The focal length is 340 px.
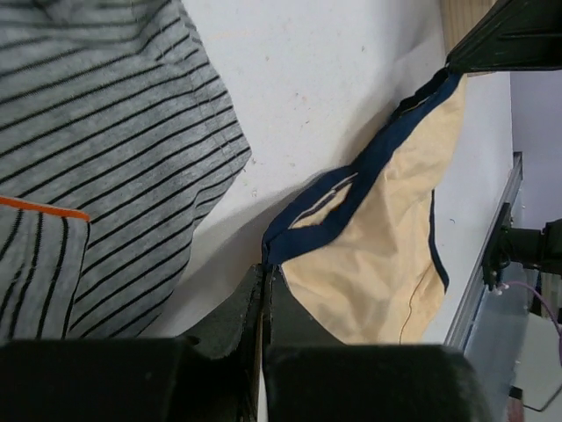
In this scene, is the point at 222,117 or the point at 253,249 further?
the point at 253,249

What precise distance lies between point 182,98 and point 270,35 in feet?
0.254

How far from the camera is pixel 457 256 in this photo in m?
0.465

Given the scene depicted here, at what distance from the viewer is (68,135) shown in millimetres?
108

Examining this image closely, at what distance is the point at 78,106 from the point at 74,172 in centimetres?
2.1

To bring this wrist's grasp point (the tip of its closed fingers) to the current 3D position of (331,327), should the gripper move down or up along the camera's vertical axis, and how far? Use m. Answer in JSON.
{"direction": "down", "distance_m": 0.046}

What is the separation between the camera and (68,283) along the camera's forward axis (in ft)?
0.331

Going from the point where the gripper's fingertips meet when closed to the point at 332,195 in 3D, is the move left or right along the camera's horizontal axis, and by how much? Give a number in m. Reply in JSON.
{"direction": "right", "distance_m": 0.037}

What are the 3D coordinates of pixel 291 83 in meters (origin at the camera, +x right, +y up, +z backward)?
(0.002, 0.074, -0.193)

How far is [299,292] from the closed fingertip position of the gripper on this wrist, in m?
0.050

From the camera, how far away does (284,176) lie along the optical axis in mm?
194

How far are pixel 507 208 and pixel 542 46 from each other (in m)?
0.515

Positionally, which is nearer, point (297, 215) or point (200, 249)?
point (200, 249)

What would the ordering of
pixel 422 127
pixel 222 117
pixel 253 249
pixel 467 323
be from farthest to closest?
pixel 467 323, pixel 422 127, pixel 253 249, pixel 222 117

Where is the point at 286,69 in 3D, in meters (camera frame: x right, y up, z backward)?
(0.000, 0.080, -0.189)

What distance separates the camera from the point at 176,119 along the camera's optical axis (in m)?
0.126

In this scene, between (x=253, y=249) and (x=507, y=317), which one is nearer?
(x=253, y=249)

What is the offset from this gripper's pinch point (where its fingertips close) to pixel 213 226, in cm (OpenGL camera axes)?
(-2.6, 1.9, -1.0)

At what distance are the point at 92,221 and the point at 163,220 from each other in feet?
0.076

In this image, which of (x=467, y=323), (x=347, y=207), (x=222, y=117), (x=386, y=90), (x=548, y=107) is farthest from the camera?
(x=548, y=107)

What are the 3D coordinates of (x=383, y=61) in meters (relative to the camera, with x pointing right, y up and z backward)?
(0.077, 0.122, -0.273)

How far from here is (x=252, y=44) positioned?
17.0 cm

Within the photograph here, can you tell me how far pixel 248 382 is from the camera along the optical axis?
0.299 ft

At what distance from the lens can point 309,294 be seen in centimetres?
19.8

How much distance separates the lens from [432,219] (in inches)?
13.93
